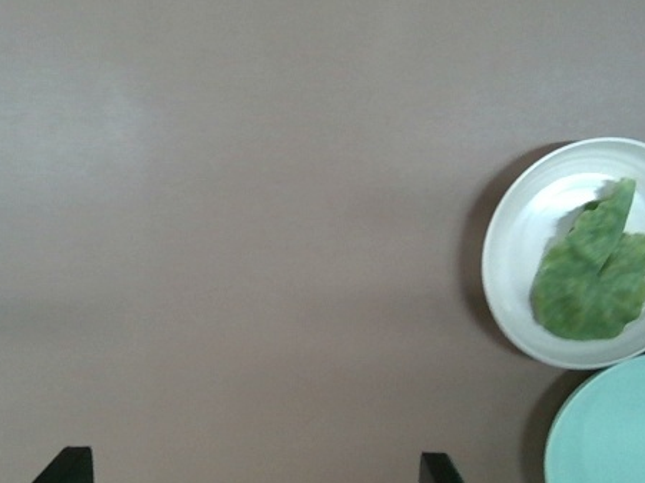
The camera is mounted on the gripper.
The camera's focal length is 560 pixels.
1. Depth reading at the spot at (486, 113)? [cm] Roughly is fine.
Approx. 48 cm
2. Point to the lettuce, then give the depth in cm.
(591, 279), 49 cm
